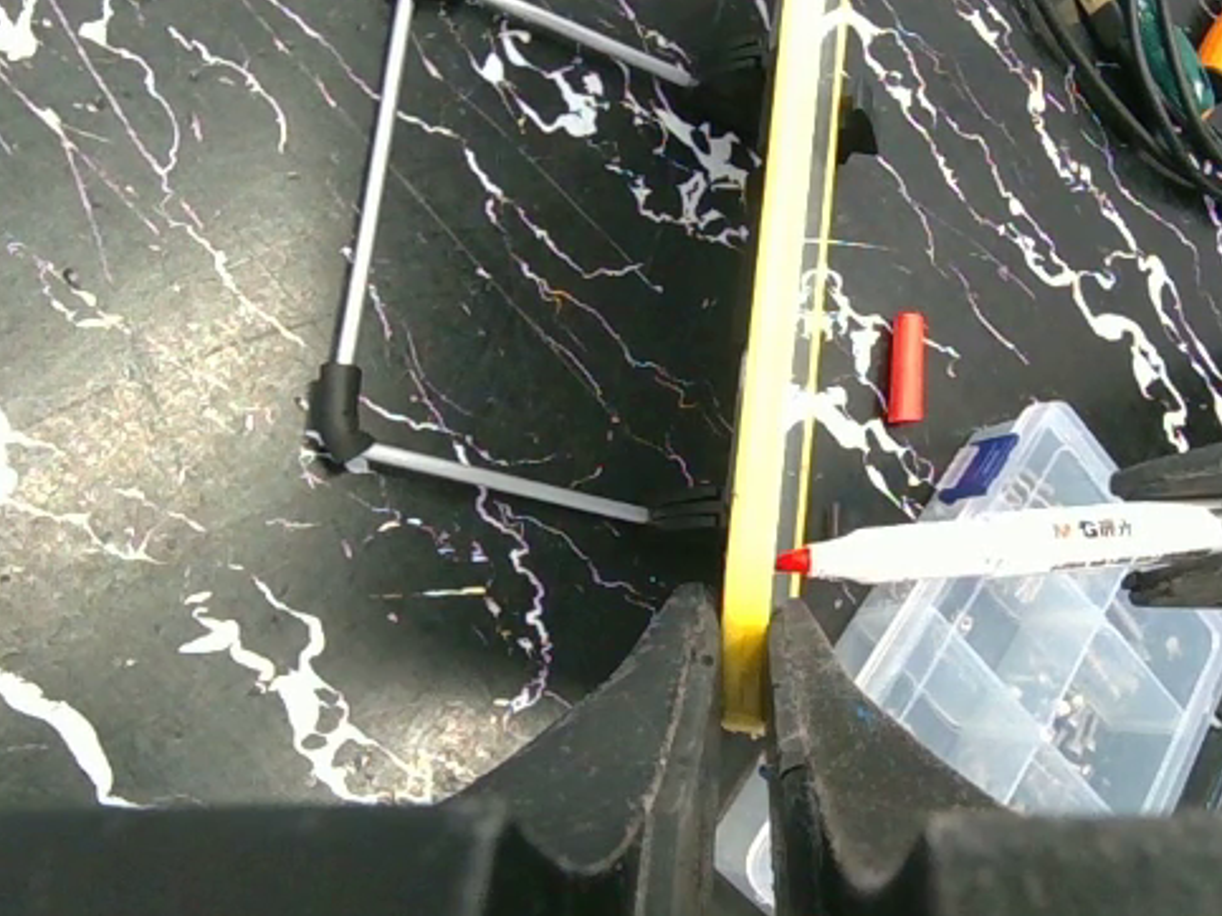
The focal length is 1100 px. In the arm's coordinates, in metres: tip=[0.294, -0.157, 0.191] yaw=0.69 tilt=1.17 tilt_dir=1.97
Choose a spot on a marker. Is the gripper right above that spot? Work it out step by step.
Marker: at (1122, 532)
Where the gripper would land: (383, 653)
Gap right in the picture ≈ 0.058 m
Gap up in the picture ≈ 0.013 m
Picture right, in the arm's axes = (cos(yaw), sin(yaw)) = (cos(0.69), sin(0.69)) = (0.771, 0.637)
Picture up, in the arm's axes = (-sin(yaw), cos(yaw)) = (-0.637, 0.771)
Move = gap right · picture right + gap up · picture up = 0.058 · (0.771, 0.637) + 0.013 · (-0.637, 0.771) = (0.036, 0.047) m
New position = tip + move = (0.294, -0.157) + (0.036, 0.047) = (0.330, -0.110) m
Length of the move = √(0.036² + 0.047²) = 0.059 m
Lined up (within 0.02 m)? 0.059 ≥ 0.02, so no
